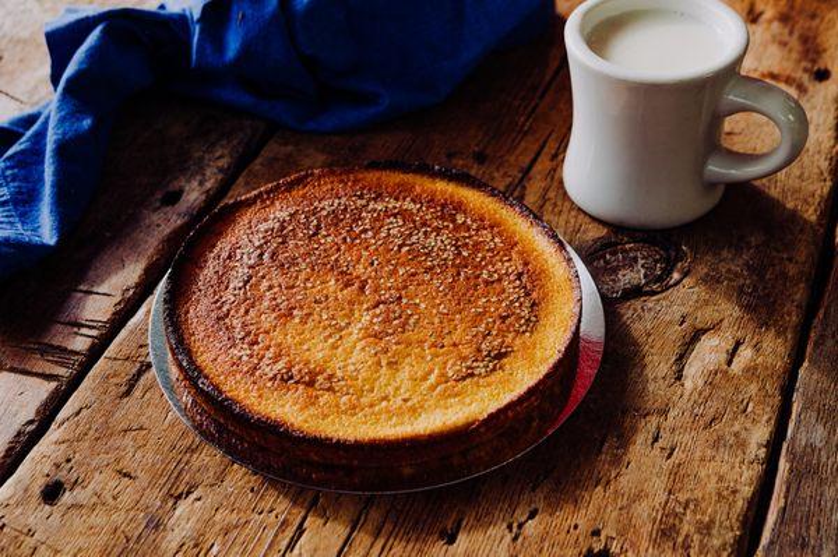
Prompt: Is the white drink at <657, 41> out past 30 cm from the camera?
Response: Yes.

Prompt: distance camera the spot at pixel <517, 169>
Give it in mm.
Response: 841 mm.

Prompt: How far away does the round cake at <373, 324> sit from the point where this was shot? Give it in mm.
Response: 710 mm.

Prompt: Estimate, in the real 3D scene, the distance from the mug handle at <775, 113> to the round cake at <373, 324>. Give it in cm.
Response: 22.7 cm.

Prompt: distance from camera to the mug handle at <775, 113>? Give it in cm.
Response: 75.6 cm.

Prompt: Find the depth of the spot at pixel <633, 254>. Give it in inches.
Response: 31.1 in.

